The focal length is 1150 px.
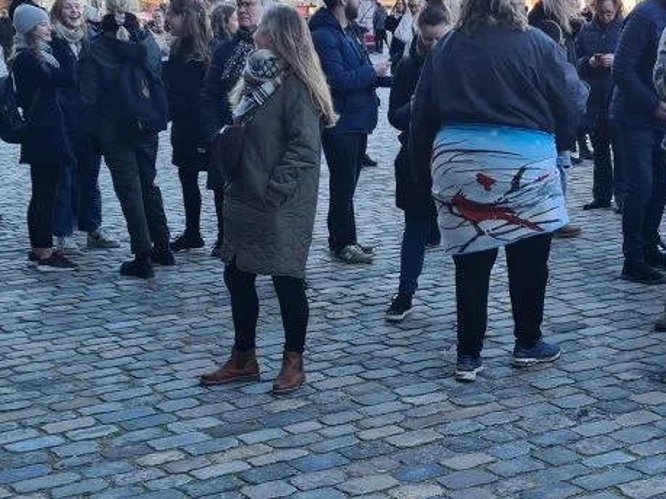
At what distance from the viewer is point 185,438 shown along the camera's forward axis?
5496mm

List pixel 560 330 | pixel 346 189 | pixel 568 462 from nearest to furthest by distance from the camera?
pixel 568 462
pixel 560 330
pixel 346 189

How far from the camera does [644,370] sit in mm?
6075

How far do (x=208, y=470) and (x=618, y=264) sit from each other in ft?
14.8

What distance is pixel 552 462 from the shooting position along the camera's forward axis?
4.91 metres

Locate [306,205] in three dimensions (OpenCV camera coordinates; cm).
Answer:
(-13, -23, 602)

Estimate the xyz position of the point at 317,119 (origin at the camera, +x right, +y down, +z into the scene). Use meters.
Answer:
(-0.08, -0.68, 6.02)

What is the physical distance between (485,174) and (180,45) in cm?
427

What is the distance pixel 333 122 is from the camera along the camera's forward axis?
19.8ft

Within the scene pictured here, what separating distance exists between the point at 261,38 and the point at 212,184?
1.94m

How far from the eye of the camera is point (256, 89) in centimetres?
590

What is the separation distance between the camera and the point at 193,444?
541 centimetres

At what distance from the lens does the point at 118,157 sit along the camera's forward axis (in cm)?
907

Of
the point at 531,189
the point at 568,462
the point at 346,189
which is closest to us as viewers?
the point at 568,462

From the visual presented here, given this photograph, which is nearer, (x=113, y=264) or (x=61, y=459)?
(x=61, y=459)

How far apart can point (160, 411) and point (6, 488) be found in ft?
3.47

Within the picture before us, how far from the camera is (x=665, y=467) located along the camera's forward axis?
4.76 meters

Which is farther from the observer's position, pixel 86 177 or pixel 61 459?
pixel 86 177

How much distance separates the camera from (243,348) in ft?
20.7

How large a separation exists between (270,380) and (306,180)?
1158mm

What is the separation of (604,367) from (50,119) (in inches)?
200

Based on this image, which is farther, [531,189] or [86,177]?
[86,177]

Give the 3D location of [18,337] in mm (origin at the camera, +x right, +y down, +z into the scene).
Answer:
(-2016, 566, 7547)
